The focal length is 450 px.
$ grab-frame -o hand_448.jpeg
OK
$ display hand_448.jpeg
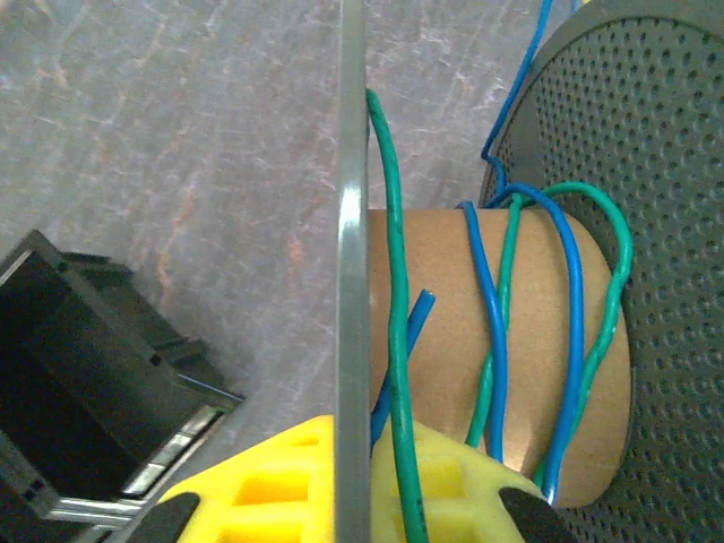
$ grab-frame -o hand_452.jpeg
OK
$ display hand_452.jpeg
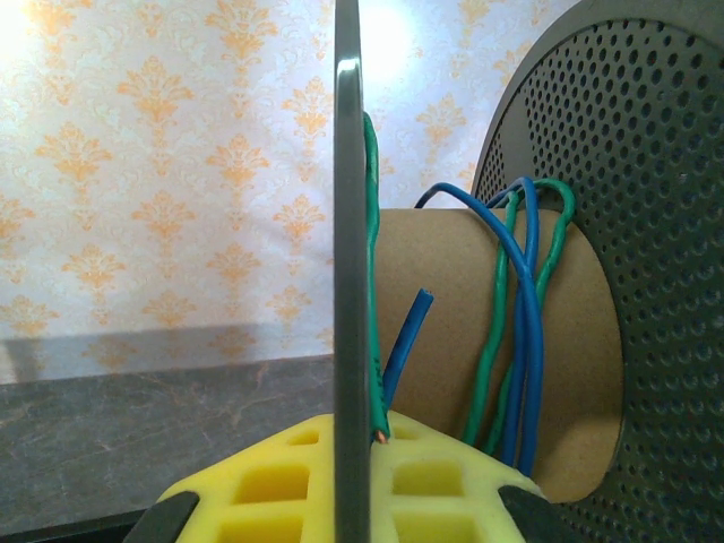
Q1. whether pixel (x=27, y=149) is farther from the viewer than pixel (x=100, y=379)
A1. No

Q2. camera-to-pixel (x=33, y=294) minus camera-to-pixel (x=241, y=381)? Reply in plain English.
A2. Just about -11.5 cm.

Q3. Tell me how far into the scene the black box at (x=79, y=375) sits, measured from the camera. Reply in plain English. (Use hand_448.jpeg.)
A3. I'd estimate 36.7 cm.

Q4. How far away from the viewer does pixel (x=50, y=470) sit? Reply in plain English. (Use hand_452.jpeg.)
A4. Pixel (x=50, y=470) sits about 44.5 cm away.

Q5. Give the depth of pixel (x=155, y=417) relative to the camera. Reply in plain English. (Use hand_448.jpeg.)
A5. About 36.2 cm from the camera.

